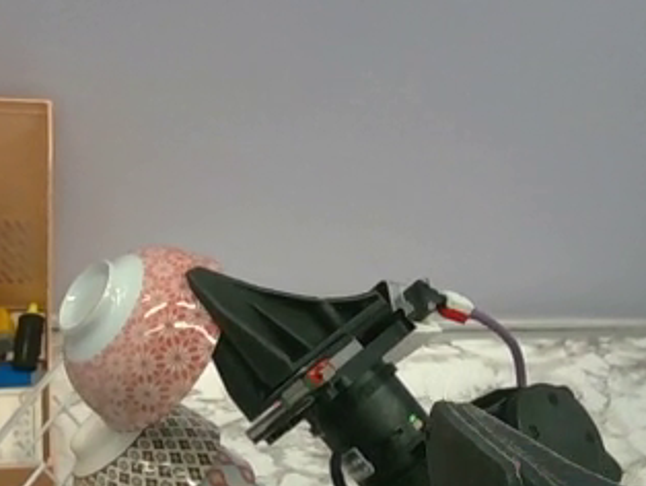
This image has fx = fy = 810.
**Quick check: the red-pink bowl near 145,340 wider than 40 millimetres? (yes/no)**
Yes

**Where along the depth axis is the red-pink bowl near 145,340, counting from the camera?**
It's 0.431 metres away.

